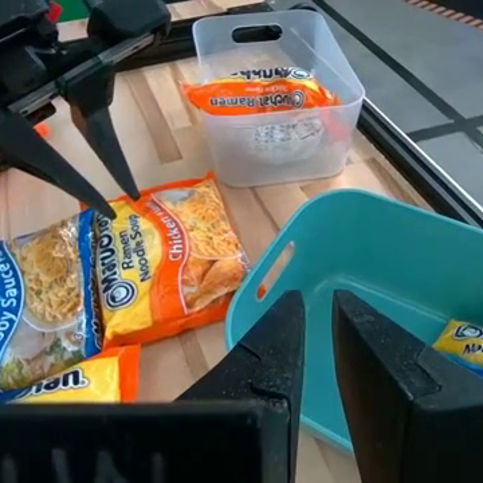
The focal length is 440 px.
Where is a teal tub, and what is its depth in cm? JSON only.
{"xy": [435, 270], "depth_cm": 29.5}
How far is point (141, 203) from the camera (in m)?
0.35
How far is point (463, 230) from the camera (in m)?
0.27
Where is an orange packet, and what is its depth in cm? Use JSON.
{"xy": [258, 91], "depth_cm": 35.8}
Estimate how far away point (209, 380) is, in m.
0.06
